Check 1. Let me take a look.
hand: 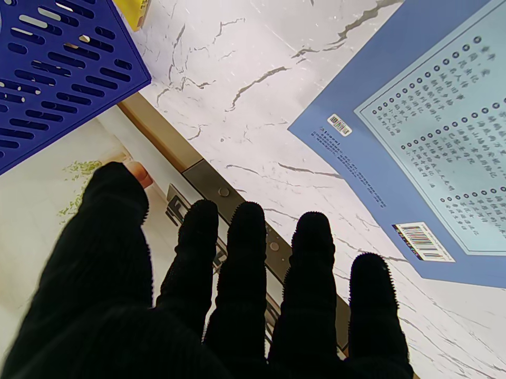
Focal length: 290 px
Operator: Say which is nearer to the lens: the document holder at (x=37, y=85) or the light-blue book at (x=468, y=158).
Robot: The light-blue book is closer to the camera.
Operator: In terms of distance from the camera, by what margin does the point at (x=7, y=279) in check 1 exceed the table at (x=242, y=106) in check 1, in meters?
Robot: The point at (x=7, y=279) in check 1 sits 0.30 m further back.
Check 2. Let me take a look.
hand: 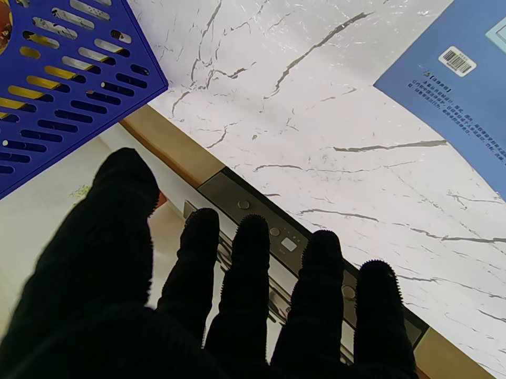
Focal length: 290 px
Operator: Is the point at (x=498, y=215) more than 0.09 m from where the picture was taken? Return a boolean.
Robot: true
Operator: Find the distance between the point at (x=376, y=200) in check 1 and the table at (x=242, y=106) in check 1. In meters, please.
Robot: Roughly 0.16 m in a straight line.
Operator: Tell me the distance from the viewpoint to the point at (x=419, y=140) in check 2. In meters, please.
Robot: Maybe 0.20 m.
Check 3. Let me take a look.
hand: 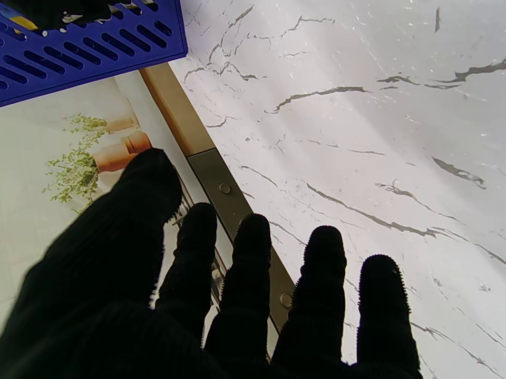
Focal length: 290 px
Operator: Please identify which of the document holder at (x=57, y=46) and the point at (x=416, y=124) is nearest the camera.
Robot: The closer one is the point at (x=416, y=124).
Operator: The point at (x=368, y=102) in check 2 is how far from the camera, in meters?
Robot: Roughly 0.21 m.
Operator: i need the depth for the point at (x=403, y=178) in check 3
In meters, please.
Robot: 0.18 m or so.
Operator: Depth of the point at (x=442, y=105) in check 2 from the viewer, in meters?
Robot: 0.16 m.
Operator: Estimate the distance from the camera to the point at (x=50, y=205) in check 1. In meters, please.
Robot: I'd say 0.69 m.
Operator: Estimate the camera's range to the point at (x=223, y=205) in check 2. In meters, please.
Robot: Close to 0.64 m.
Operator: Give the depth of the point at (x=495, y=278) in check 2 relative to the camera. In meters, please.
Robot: 0.22 m, roughly.
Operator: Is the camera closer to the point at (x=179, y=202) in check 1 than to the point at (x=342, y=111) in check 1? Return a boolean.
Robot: false
